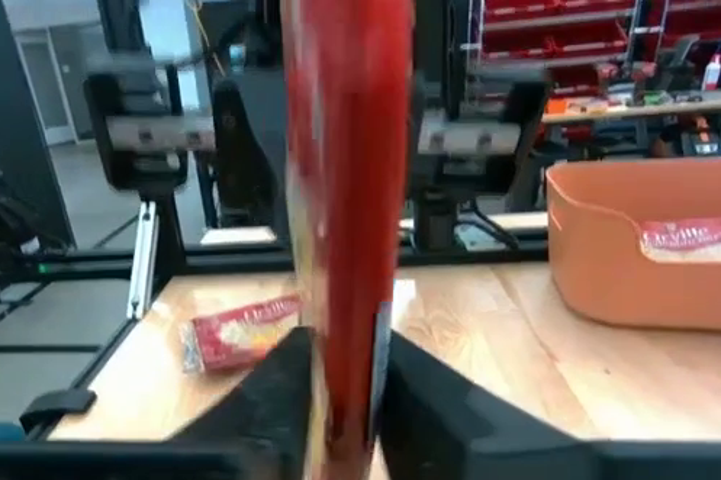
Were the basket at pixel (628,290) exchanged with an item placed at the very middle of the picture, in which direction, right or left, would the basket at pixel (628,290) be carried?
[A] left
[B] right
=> A
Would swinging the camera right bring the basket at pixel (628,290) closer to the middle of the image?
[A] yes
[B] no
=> A
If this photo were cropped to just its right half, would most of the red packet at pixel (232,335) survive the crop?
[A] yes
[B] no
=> B
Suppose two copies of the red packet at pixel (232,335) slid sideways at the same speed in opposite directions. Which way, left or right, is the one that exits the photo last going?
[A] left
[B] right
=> B
